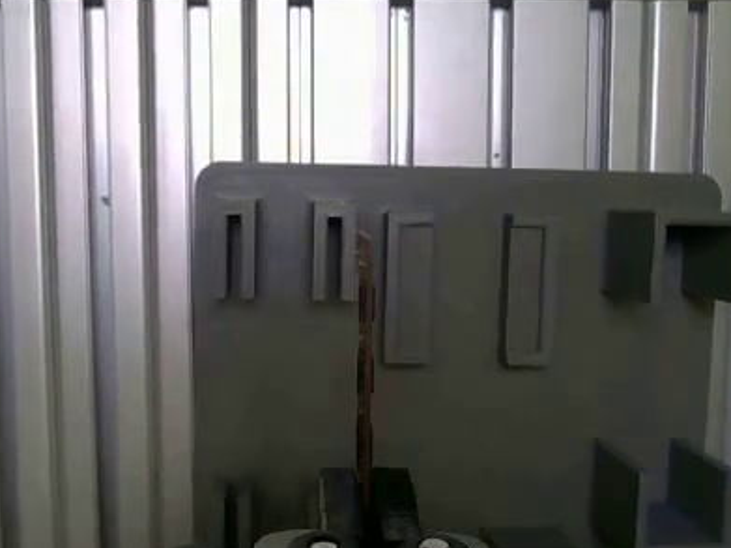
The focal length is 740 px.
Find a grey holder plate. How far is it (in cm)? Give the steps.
Position in the image: (546, 296)
Endpoints: (194, 345), (708, 368)
Size in pixels = √((708 − 194)² + (368 − 345)²) = 515 px
Actual size ≈ 20.5 cm
Depth = focal length × actual size ÷ size in pixels = 740 × 20.5 ÷ 515 = 29.5 cm
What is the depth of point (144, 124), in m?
0.287
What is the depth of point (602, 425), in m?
0.294
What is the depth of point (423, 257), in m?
0.279
